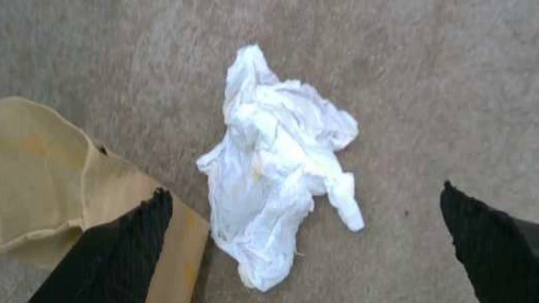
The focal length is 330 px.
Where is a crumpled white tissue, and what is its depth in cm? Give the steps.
Location: (281, 165)
Edges: (209, 199), (344, 110)
Size in the image = sqrt((344 - 209)^2 + (199 - 110)^2) = 162 px
Actual size ≈ 10.0 cm
Depth = focal length * actual size / size in the image = 330 * 10.0 / 162 = 20.4 cm
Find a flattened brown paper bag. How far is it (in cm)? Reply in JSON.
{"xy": [27, 167], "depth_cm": 20.7}
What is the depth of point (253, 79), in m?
0.199
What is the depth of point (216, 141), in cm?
24.5
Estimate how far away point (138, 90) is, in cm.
27.4
